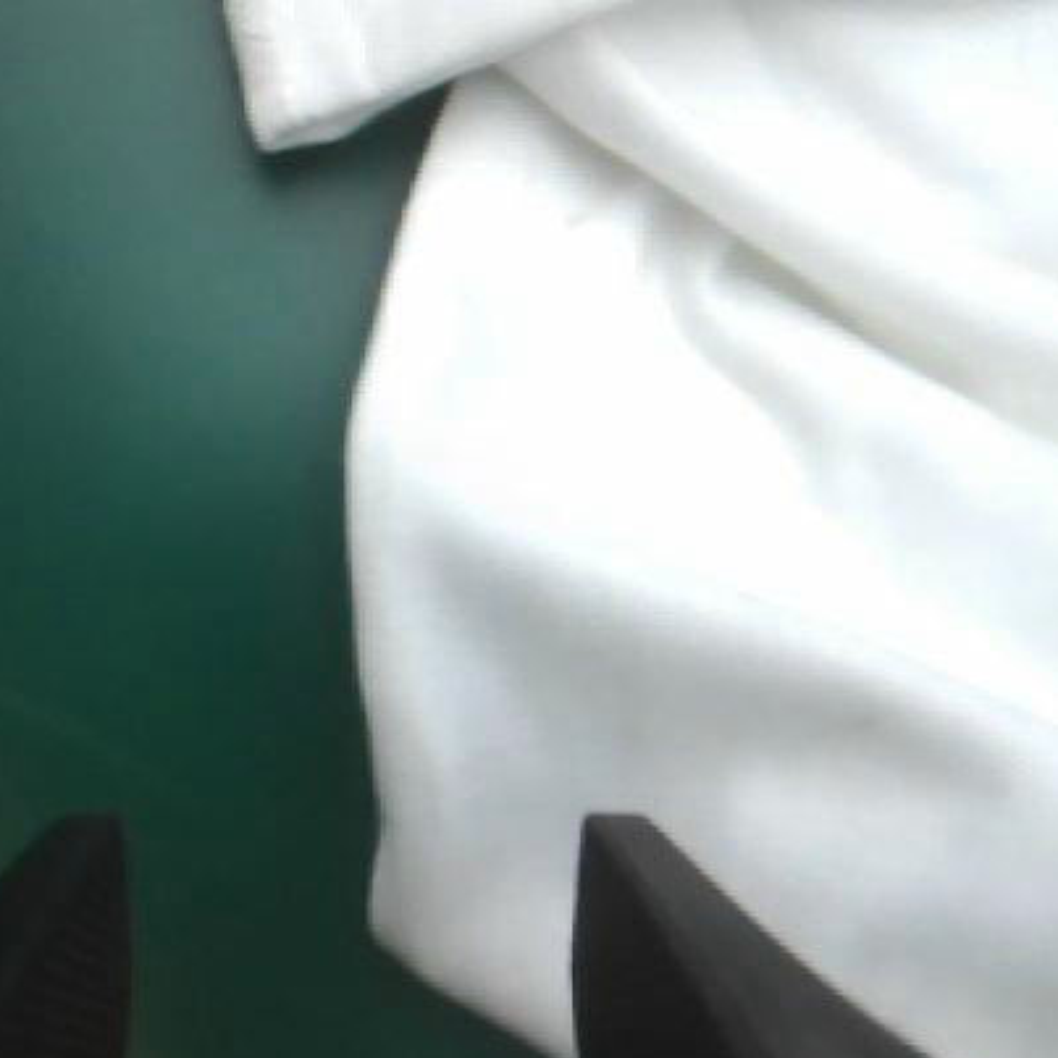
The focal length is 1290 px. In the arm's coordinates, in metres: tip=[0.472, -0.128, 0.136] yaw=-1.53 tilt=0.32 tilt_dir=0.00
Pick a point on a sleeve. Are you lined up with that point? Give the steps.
Sleeve: at (326, 64)
Spot straight below the gripper: (354, 784)
Gap right in the image ≈ -0.001 m
Gap up in the image ≈ 0.093 m
Image right, in the arm's axes = (cos(yaw), sin(yaw)) = (cos(-1.53), sin(-1.53)) = (0.041, -0.999)
Image up, in the arm's axes = (-sin(yaw), cos(yaw)) = (0.999, 0.041)
Move = gap right × image right + gap up × image up = -0.001 × (0.041, -0.999) + 0.093 × (0.999, 0.041) = (0.093, 0.005) m
New position = tip + move = (0.472, -0.128) + (0.093, 0.005) = (0.565, -0.123) m
Distance to move = √(0.093² + 0.005²) = 0.093 m
Lined up (within 0.02 m)? 0.093 ≥ 0.02, so no
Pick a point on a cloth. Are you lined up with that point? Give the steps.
Cloth: at (775, 421)
Spot straight below the gripper: (354, 784)
Gap right in the image ≈ 0.057 m
Gap up in the image ≈ 0.048 m
Image right, in the arm's axes = (cos(yaw), sin(yaw)) = (cos(-1.53), sin(-1.53)) = (0.041, -0.999)
Image up, in the arm's axes = (-sin(yaw), cos(yaw)) = (0.999, 0.041)
Move = gap right × image right + gap up × image up = 0.057 × (0.041, -0.999) + 0.048 × (0.999, 0.041) = (0.050, -0.055) m
New position = tip + move = (0.472, -0.128) + (0.050, -0.055) = (0.522, -0.183) m
Distance to move = √(0.050² + (-0.055)²) = 0.074 m
Lined up (within 0.02 m)? 0.074 ≥ 0.02, so no
